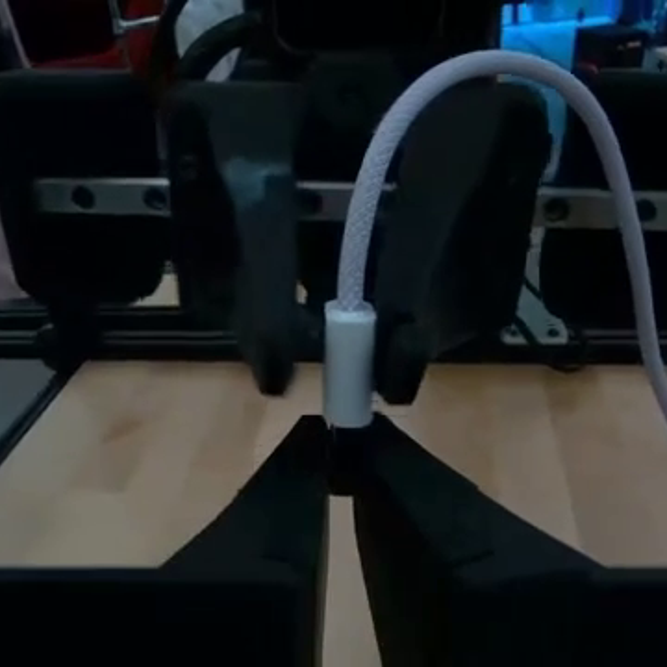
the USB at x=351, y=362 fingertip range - 2.1 centimeters.
